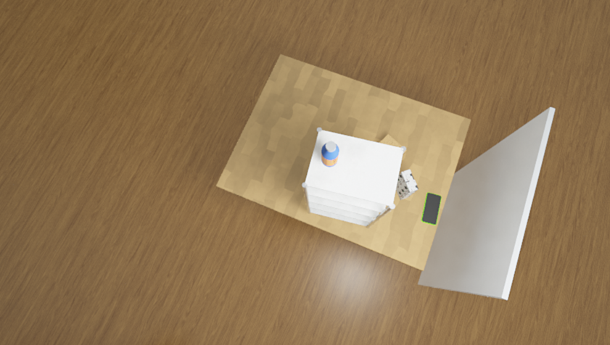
Question: I'm trying to figure out if the phone at [431, 209] or the bottle at [330, 154] is closer to the camera. Which?
Answer: That would be the bottle.

Question: I'm trying to figure out if point [452, 208] or the box at [405, 185] is closer to the camera. Which?
Answer: That would be the box at [405, 185].

Question: I'm trying to figure out if point [363, 145] or point [432, 203] is closer to the camera. Which?
Answer: That would be point [363, 145].

Question: I'm trying to figure out if point [82, 307] or point [400, 188] is closer to the camera. Which?
Answer: That would be point [400, 188].

Question: I'm trying to figure out if point [312, 140] or point [323, 54] is closer to the camera. Which?
Answer: That would be point [312, 140].

Question: What distance separates the box at [405, 185] from the phone at [431, 209]? (in cm)
Answer: I get 23 centimetres.

